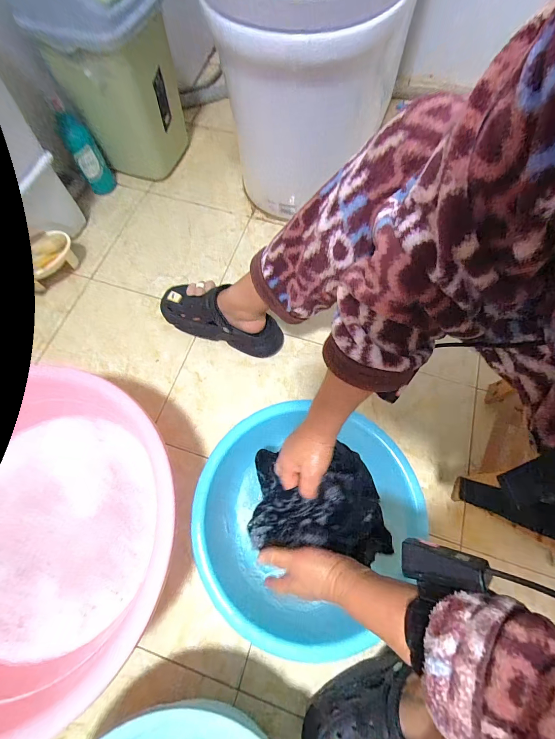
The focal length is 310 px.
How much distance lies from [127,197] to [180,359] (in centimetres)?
57.1

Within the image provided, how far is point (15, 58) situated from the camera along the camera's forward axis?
2.236ft

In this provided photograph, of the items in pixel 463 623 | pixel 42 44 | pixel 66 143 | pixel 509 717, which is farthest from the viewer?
pixel 66 143

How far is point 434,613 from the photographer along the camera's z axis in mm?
260

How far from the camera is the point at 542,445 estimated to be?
0.974 ft

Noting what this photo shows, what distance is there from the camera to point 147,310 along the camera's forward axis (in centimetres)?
75.1

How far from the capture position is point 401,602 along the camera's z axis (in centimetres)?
29.9

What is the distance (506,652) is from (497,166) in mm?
322

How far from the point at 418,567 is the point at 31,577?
23.17 inches

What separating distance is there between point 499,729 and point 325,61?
2.521 ft

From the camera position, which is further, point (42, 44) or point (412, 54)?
point (412, 54)

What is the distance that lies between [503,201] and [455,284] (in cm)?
6.9

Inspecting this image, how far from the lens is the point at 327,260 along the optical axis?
42.4 cm

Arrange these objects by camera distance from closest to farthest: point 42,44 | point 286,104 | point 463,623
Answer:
1. point 463,623
2. point 286,104
3. point 42,44

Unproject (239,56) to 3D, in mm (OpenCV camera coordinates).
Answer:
(-63, -517, 516)

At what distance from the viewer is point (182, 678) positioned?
0.495m

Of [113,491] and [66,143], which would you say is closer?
[113,491]

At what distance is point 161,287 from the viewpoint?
2.560ft

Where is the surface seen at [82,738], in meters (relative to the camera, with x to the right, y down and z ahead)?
(-0.290, 0.550, 0.465)

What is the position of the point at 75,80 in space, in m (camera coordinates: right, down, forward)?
(-0.462, -0.662, 0.715)

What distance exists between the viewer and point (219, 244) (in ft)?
2.762

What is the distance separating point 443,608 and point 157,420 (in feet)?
1.812

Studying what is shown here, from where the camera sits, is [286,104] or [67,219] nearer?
[286,104]
